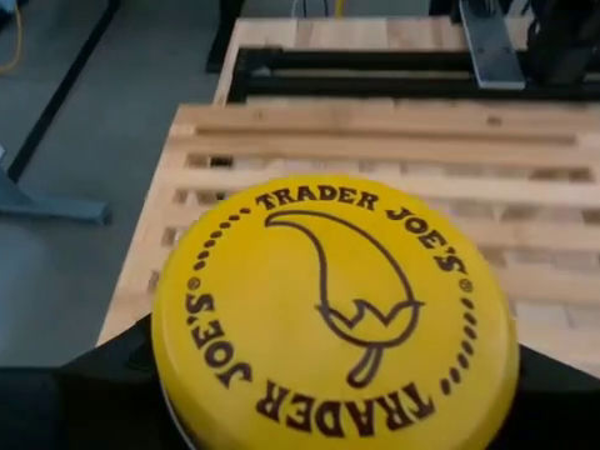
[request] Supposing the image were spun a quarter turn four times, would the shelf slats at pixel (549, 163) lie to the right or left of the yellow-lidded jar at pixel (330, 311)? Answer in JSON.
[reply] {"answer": "right"}
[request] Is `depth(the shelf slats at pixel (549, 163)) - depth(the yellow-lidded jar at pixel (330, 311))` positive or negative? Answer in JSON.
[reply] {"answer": "positive"}
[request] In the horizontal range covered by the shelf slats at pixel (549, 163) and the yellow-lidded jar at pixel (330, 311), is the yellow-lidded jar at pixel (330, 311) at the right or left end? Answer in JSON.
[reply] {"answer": "left"}
